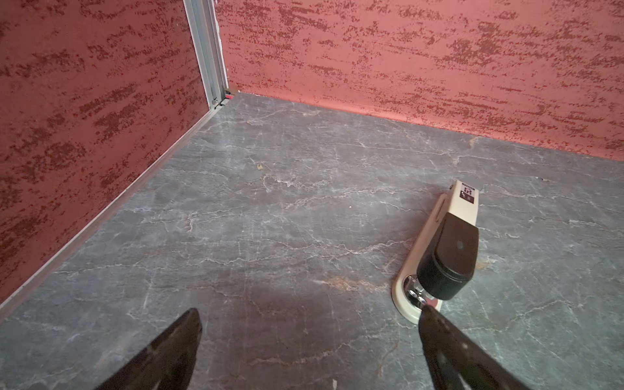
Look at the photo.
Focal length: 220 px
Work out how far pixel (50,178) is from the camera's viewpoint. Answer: ~21.9 centimeters
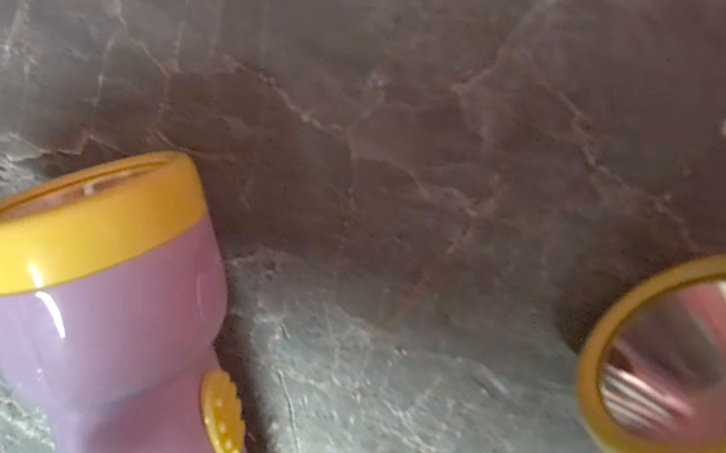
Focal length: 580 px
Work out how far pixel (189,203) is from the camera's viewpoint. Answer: ~9.6 centimeters
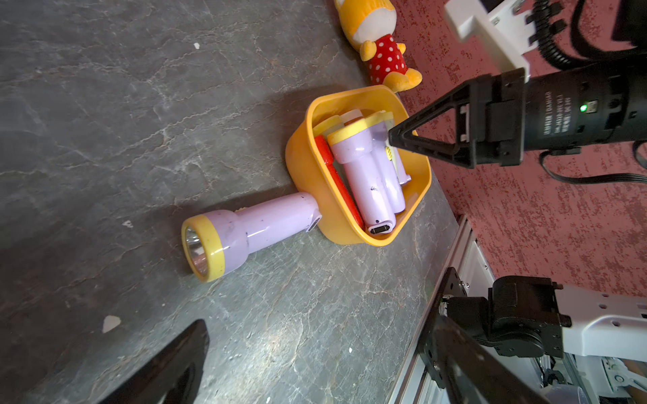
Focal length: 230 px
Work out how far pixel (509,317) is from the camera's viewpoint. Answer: ~28.5 centimeters
